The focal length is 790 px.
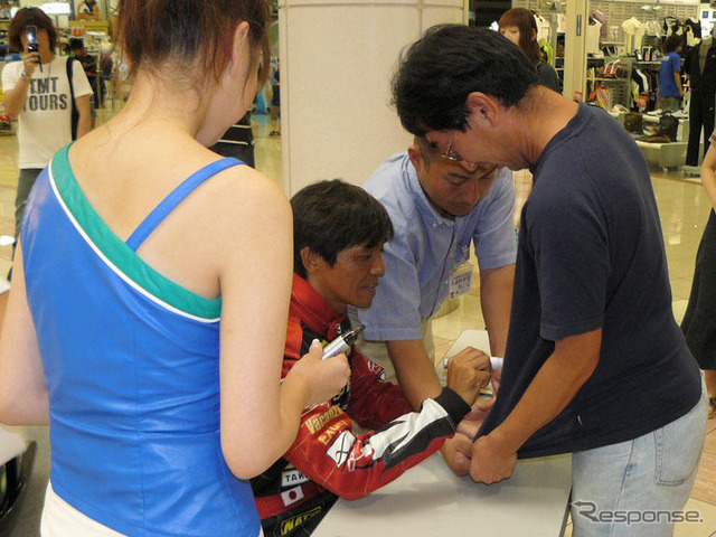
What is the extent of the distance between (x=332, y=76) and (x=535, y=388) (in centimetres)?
272

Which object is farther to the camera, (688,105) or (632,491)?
(688,105)

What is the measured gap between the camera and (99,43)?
17.2 m

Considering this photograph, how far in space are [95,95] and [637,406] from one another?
1653cm

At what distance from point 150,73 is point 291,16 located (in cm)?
297

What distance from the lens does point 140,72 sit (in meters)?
0.93

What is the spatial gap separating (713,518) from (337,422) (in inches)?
70.9

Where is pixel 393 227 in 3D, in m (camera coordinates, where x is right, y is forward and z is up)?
(0.08, 1.79, 0.09)

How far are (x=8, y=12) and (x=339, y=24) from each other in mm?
16347

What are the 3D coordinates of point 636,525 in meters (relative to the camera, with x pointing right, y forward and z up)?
(0.47, 1.34, -0.43)

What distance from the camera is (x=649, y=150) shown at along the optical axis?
10.4 metres

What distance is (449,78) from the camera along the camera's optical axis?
1.26 metres

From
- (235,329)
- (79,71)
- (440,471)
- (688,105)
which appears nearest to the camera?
(235,329)

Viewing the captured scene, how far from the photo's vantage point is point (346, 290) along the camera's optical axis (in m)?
1.70

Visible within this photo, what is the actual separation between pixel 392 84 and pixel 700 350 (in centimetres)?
250

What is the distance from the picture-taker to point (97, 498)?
955mm

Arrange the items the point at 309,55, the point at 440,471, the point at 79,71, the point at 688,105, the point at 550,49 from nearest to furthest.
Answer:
the point at 440,471 < the point at 309,55 < the point at 79,71 < the point at 550,49 < the point at 688,105

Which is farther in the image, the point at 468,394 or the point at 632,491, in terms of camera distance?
the point at 468,394

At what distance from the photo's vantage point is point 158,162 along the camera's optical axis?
87 centimetres

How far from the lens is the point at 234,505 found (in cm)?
95

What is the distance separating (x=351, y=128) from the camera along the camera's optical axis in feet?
12.5

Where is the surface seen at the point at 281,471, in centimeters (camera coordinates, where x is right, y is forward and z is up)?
(-15, 157, -40)

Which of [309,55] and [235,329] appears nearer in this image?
[235,329]
